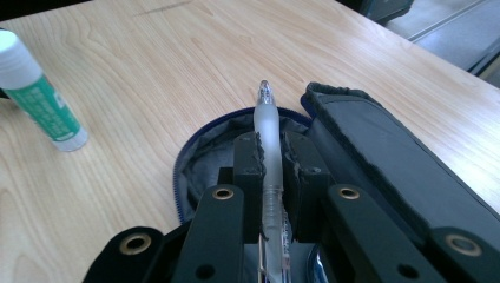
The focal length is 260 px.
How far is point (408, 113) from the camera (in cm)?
26.6
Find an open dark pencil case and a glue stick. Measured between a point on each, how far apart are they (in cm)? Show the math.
Open dark pencil case: at (379, 155), depth ≈ 17.6 cm
Glue stick: at (41, 99), depth ≈ 17.5 cm
Difference across the image ≈ 23.5 cm
Depth difference = 17.6 − 17.5 = 0.1 cm
Distance = √(difference across the image² + depth difference²) = √(23.5² + 0.1²) = 23.5 cm
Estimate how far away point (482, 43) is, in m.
1.535
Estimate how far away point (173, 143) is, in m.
0.228
